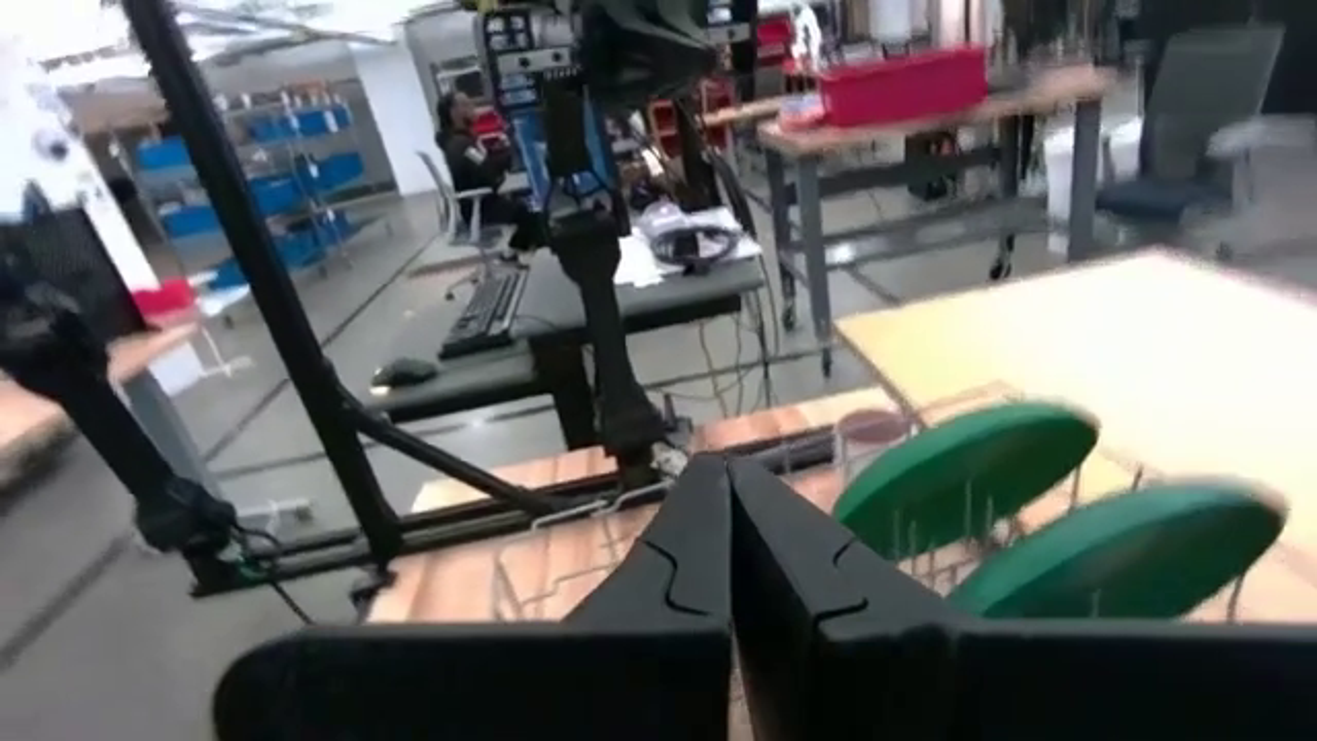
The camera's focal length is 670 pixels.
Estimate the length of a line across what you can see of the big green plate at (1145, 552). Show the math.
Actual size ≈ 17.8 cm
Opposite edges: (986, 562), (1269, 545)
Size in pixels = √((1269 − 986)² + (562 − 545)²) = 284 px
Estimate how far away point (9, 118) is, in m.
3.265
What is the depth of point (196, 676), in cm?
189.2
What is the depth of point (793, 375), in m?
2.871
